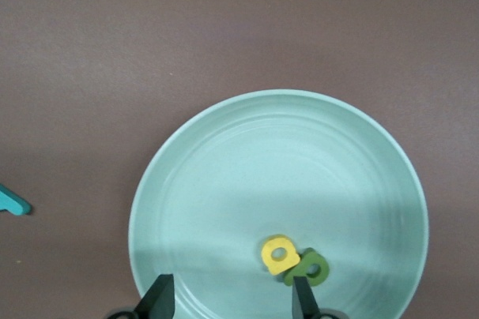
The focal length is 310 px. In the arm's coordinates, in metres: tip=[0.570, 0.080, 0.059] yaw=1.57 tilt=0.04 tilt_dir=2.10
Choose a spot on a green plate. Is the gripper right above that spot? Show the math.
Green plate: pixel (198, 187)
Going straight down, the gripper lands at: (236, 253)
Gap right in the picture ≈ -0.025 m
Gap up in the picture ≈ 0.049 m
Picture right, in the arm's axes = (cos(yaw), sin(yaw)) = (cos(1.57), sin(1.57)) = (0.001, 1.000)
Picture up, in the arm's axes = (-sin(yaw), cos(yaw)) = (-1.000, 0.001)
Move = gap right × picture right + gap up × picture up = -0.025 × (0.001, 1.000) + 0.049 × (-1.000, 0.001) = (-0.049, -0.025) m
New position = tip + move = (0.570, 0.080) + (-0.049, -0.025) = (0.521, 0.055) m
Length of the move = √((-0.049)² + (-0.025)²) = 0.055 m
Lined up (within 0.02 m)? 0.055 ≥ 0.02, so no
